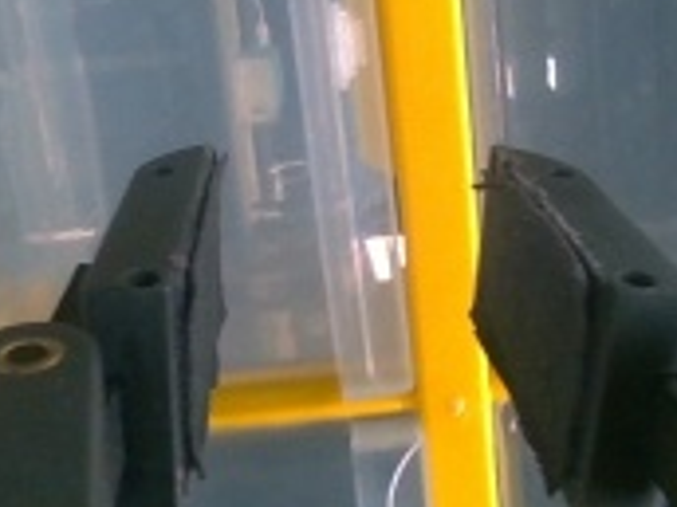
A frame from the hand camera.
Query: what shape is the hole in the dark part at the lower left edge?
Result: it's round, though it looks like an oval from this angle.
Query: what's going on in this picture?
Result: two dark gripper fingers are held open in front of a yellow frame with clear, shiny plastic around it.
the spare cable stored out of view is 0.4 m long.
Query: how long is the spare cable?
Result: the spare cable is 0.4 m long.
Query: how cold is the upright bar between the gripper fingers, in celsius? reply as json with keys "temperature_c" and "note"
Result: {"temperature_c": null, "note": "can't tell the temperature from a photo"}
Query: Tell me how far into the scene the surface at (411,1) sits, measured from the camera.
Result: approx. 5.1 inches
